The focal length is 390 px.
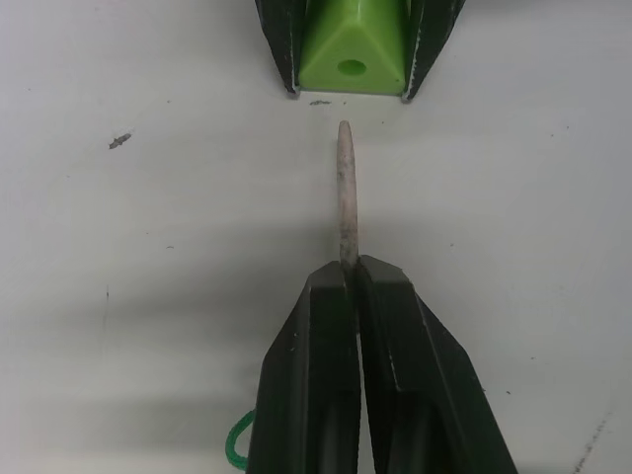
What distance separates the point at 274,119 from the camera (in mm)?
110

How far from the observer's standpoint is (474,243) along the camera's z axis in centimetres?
10.1

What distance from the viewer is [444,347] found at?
67 millimetres

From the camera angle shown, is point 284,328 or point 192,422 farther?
point 192,422

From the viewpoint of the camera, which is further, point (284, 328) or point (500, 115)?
point (500, 115)

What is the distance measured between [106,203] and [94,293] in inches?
1.00

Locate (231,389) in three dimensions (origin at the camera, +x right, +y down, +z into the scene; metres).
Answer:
(-0.021, 0.040, 0.099)

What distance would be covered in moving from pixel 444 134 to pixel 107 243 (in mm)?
99

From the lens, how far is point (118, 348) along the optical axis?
10.3 centimetres

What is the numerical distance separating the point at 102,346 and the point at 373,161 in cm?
8.9

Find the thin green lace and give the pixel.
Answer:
(232, 440)

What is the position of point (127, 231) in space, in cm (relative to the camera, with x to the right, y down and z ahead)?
(-5.3, -0.1, 10.8)

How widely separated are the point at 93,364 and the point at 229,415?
0.040 metres

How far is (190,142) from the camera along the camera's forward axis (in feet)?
0.365

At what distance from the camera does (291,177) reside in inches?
4.20

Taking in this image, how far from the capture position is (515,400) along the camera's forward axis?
94mm

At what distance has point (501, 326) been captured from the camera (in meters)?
0.097
